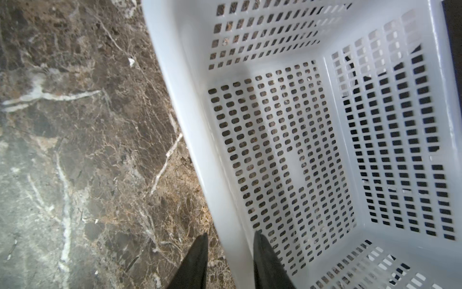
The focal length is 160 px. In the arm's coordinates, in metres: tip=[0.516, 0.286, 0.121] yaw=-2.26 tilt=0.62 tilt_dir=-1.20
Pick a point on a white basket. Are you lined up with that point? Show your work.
White basket: at (200, 150)
Spot straight below the gripper: (229, 239)
Error right in the image ≈ -0.020 m
Error up in the image ≈ 0.048 m
Image right, in the arm's axes = (cos(yaw), sin(yaw)) = (cos(-2.26), sin(-2.26)) = (-0.636, -0.772)
Image up, in the arm's axes = (-sin(yaw), cos(yaw)) = (0.772, -0.636)
Move = error right · image right + error up · image up = -0.020 · (-0.636, -0.772) + 0.048 · (0.772, -0.636) = (0.050, -0.015) m
Goal = tip + move = (0.516, 0.286) + (0.050, -0.015) = (0.566, 0.271) m
Distance to move = √(0.050² + (-0.015)²) = 0.052 m
Lined up (within 0.02 m)? 0.052 ≥ 0.02, so no
